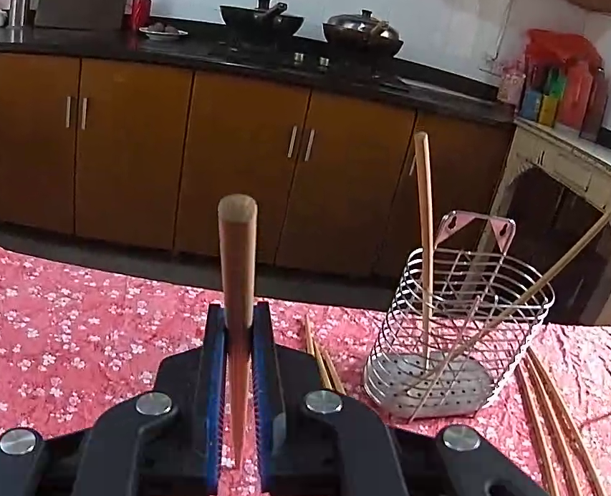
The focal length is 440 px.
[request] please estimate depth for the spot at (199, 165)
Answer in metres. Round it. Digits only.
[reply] 1.43
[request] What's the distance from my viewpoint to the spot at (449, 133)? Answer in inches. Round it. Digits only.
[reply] 58
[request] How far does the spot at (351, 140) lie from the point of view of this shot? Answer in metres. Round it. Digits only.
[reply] 1.45
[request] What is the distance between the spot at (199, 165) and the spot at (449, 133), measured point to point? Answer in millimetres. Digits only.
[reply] 883
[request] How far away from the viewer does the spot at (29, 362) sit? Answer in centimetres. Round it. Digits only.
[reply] 31
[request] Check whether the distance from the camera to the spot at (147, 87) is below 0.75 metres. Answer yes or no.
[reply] no
